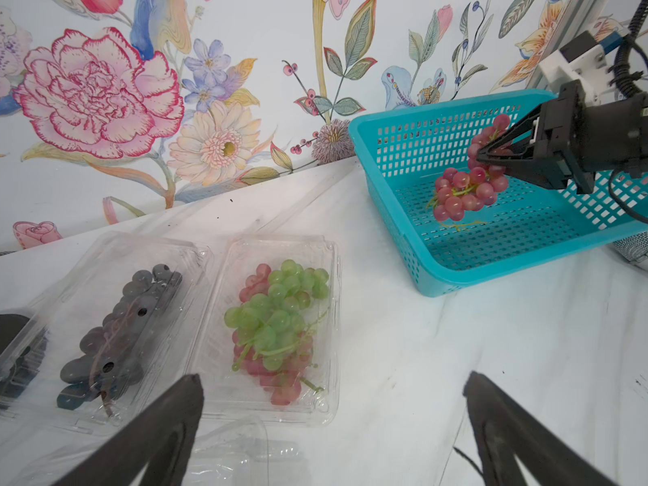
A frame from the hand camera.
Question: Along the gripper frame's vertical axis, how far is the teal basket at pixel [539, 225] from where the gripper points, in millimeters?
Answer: down: 78 millimetres

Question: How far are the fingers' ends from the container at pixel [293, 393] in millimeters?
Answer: around 187 millimetres

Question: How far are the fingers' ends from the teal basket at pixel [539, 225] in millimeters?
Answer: around 433 millimetres

